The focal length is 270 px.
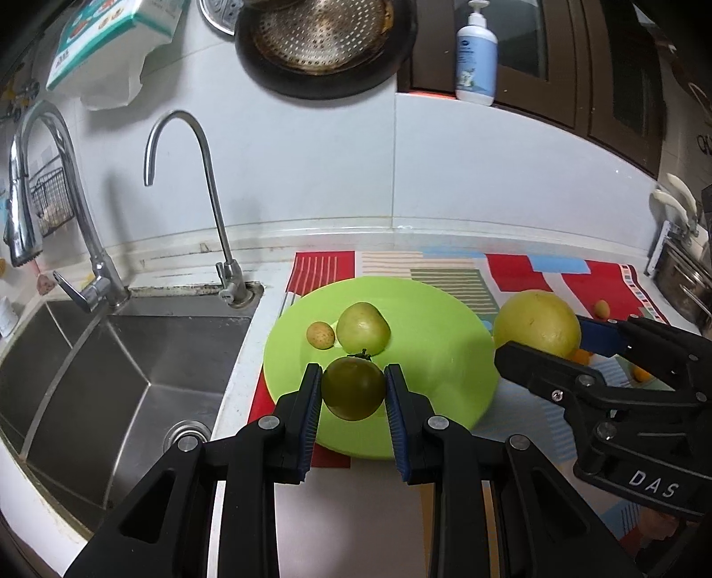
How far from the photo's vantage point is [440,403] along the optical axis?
8.33 inches

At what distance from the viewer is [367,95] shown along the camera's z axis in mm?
283

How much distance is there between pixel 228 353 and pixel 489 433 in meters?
0.360

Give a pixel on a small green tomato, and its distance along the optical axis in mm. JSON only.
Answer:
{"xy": [354, 388], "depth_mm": 108}

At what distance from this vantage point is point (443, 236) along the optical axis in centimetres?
39.9

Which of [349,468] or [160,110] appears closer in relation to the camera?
[349,468]

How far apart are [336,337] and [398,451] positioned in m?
0.200

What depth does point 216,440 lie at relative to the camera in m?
0.072

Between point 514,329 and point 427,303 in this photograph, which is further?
point 427,303

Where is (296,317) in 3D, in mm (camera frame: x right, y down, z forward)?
(-60, 17, 287)

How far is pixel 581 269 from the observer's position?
380 mm

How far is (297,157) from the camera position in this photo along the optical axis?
338 millimetres

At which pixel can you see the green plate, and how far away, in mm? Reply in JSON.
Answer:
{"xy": [445, 320], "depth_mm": 287}

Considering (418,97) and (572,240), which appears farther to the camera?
(572,240)

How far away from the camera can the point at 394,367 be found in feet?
0.381

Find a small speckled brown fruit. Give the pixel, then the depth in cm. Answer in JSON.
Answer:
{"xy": [321, 335], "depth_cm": 25.6}

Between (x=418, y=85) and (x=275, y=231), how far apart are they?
0.331 metres

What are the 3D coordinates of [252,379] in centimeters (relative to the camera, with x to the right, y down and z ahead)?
(-9.8, 7.5, 24.7)

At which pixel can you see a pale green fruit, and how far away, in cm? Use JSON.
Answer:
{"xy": [363, 328], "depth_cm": 23.7}

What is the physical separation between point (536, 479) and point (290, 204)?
412mm

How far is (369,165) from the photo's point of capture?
1.139 feet
